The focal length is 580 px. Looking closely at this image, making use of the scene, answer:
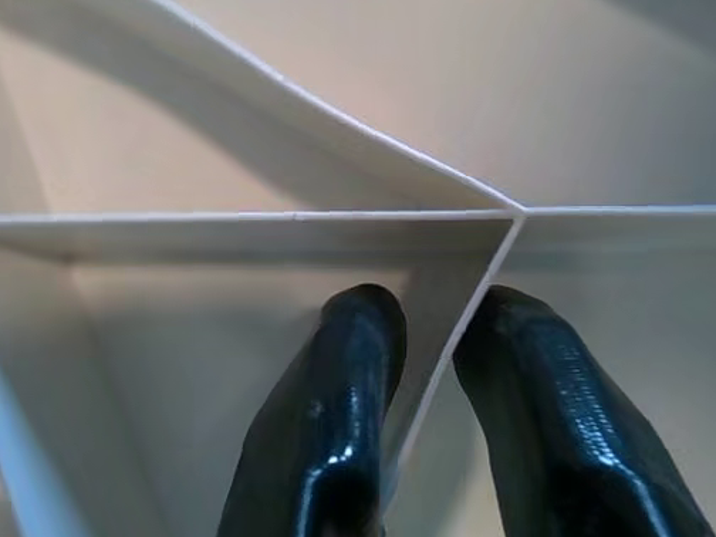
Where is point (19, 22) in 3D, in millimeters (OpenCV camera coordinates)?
(-80, -59, 137)

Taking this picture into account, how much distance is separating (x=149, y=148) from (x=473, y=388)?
0.286ft

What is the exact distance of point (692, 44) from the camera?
119 mm

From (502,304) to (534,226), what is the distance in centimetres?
2.5

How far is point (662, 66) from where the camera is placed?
118 millimetres

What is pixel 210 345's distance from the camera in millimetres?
116

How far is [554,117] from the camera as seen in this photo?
0.114 meters

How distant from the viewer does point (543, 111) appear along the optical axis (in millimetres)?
115

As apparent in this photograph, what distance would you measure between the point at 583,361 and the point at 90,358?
3.58 inches

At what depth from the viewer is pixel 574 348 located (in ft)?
0.237

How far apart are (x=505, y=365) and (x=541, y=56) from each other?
0.077m

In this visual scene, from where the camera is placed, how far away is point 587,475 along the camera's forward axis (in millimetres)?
60

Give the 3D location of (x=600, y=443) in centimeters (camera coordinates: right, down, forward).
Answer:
(2.6, 1.9, 6.2)

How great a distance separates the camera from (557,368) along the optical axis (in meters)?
0.068

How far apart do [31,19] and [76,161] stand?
0.038m

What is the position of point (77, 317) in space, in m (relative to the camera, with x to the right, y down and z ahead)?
(-0.056, 0.010, 0.118)

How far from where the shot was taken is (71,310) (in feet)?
0.389
